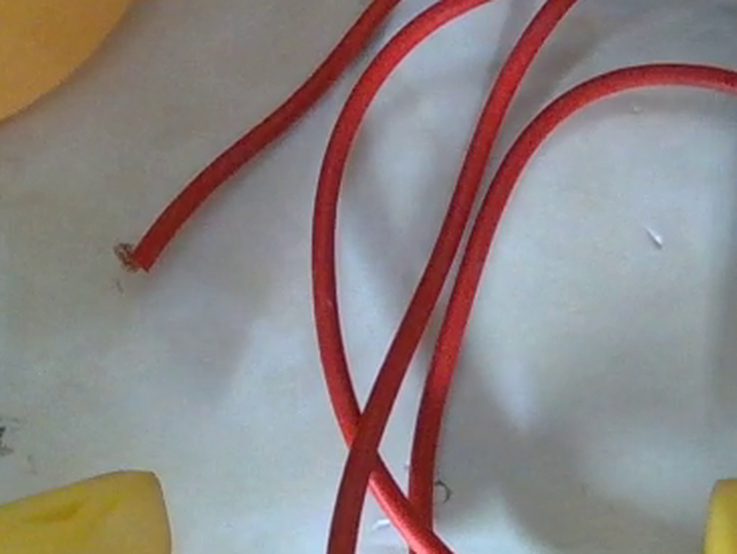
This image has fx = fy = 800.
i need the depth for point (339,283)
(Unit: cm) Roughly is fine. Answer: 11 centimeters
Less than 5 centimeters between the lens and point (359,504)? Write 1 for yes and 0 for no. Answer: 0
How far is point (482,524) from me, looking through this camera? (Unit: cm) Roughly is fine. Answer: 10 centimeters
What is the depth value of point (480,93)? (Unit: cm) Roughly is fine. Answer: 12 centimeters
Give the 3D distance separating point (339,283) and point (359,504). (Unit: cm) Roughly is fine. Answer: 3 centimeters
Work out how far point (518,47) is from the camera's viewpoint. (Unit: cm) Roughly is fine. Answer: 11 centimeters
